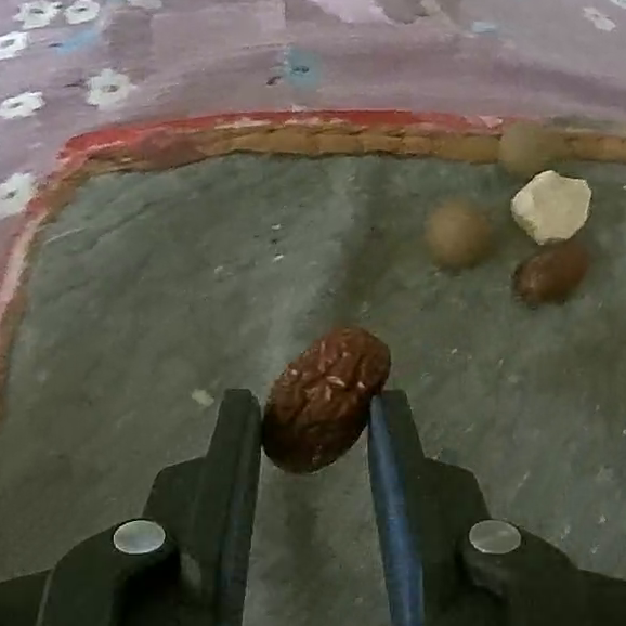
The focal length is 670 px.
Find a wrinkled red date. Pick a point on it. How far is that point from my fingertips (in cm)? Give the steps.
Where the fingertips would meet: at (309, 429), depth: about 13.1 cm
Wrinkled red date: at (315, 409), depth: about 12.2 cm
Forward = object depth - fingertip depth = 12.2 - 13.1 = -0.9 cm
Right of the fingertips: about 0.1 cm
Down from the fingertips: about -0.6 cm
Straight-line distance = sqrt(forward^2 + right^2 + down^2) = sqrt((-0.9)^2 + 0.1^2 + (-0.6)^2) = 1.1 cm
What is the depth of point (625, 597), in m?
0.07
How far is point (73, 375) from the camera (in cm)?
18.7
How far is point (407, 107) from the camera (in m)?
0.26
